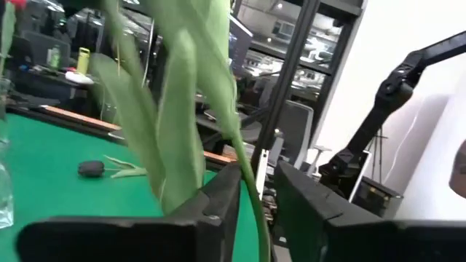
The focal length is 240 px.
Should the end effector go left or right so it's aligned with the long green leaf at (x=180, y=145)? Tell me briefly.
To center on the long green leaf at (x=180, y=145), the arm must translate left.
